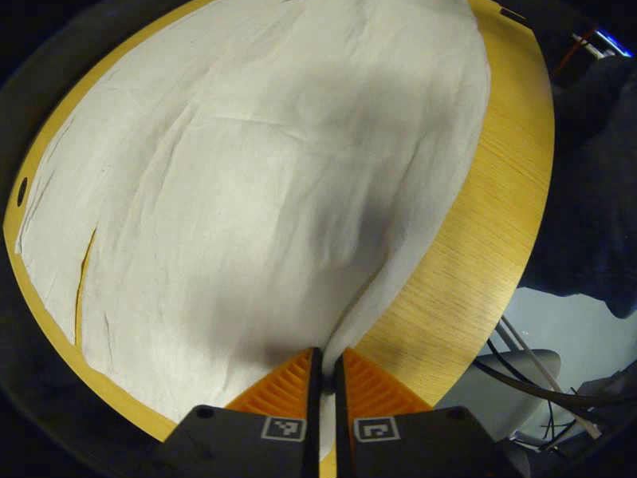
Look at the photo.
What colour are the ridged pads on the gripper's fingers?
Orange
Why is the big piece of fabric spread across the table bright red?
The fabric isn't red; it's a whitish colour.
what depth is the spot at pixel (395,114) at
12.9 centimeters
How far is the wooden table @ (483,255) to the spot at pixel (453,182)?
5.0 centimeters
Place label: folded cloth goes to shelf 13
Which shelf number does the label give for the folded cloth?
Shelf 13
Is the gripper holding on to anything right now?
Yes, it's pinching the edge of the pale cloth between its fingers.
